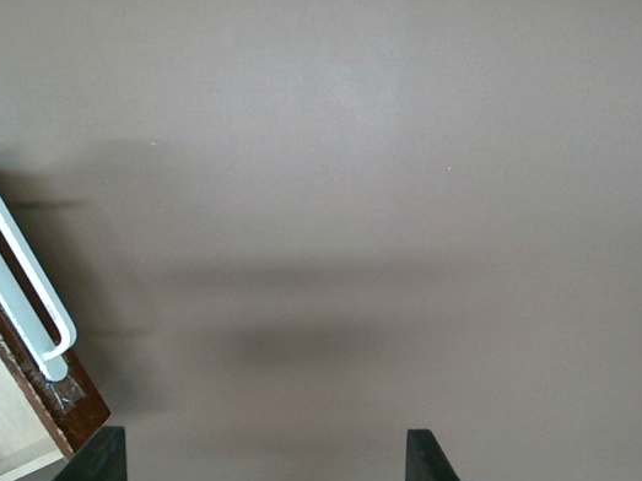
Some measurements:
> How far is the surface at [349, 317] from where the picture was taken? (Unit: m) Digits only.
0.560
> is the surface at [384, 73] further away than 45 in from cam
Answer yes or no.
no
